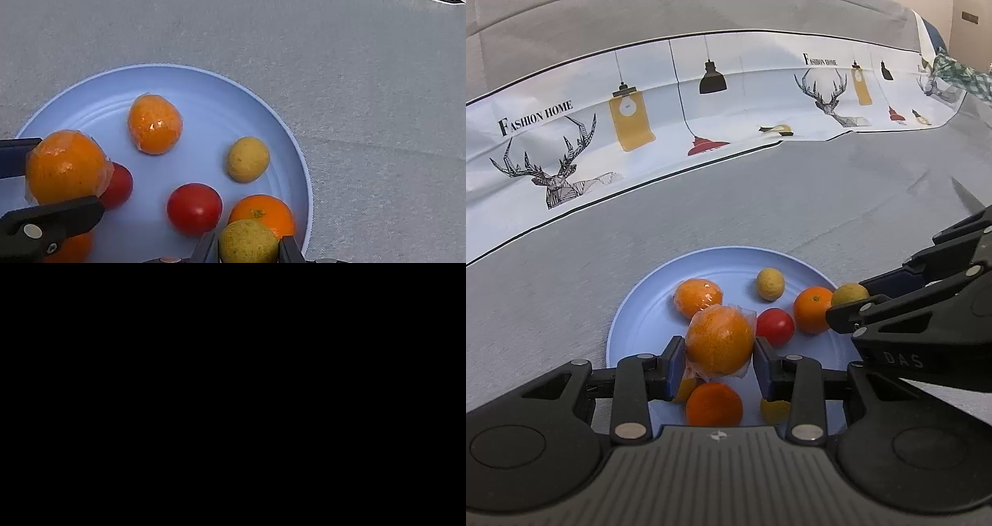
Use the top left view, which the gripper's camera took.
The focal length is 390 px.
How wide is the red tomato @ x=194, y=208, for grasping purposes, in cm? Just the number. 3.2
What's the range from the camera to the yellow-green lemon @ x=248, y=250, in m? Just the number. 0.135
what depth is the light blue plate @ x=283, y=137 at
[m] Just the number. 0.249
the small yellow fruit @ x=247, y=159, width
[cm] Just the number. 3.0
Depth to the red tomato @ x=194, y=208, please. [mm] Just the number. 216
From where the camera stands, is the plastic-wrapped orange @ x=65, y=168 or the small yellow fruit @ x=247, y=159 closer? plastic-wrapped orange
